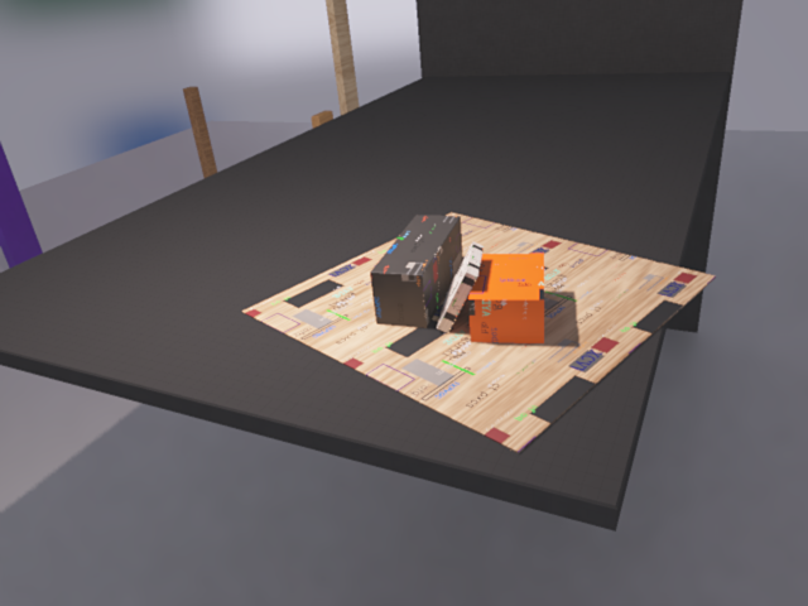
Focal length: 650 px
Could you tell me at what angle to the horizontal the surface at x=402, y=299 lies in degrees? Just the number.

90

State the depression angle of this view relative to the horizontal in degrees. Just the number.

28

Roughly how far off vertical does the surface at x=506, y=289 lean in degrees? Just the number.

90

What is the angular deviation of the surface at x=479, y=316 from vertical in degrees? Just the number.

0

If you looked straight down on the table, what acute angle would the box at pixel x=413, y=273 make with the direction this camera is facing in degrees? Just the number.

21

